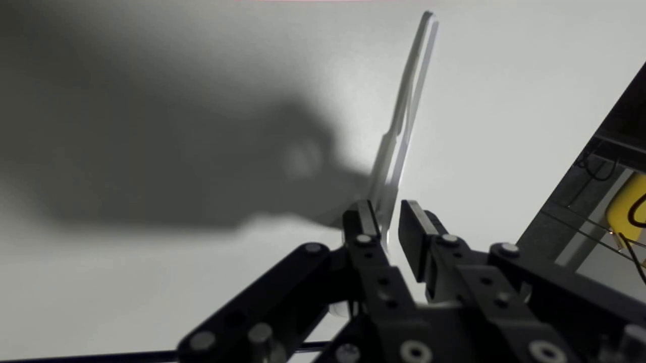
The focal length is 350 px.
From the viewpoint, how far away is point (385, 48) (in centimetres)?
13.7

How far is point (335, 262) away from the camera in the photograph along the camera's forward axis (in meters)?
0.12

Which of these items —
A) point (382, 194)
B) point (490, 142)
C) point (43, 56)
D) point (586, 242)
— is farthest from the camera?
point (586, 242)

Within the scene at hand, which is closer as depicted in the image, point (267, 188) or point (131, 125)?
point (131, 125)

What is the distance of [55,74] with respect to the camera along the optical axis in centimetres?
9.6

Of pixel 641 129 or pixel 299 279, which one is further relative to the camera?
pixel 641 129

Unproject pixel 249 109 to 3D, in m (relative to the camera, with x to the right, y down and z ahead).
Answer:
(-0.025, -0.026, 0.124)

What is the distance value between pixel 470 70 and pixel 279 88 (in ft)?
0.31

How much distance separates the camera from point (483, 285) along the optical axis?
9.3 centimetres

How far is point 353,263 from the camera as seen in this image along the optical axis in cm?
10.9

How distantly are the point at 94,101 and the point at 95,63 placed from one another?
0.01 metres

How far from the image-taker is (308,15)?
0.388 ft

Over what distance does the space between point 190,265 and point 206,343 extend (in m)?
0.07

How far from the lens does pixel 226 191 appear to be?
136mm

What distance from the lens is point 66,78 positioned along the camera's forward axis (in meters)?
0.10

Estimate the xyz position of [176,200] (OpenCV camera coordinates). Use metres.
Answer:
(-0.052, 0.007, 0.128)

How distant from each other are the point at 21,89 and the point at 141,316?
0.318 ft

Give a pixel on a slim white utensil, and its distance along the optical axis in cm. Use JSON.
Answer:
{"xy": [398, 108], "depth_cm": 15.5}
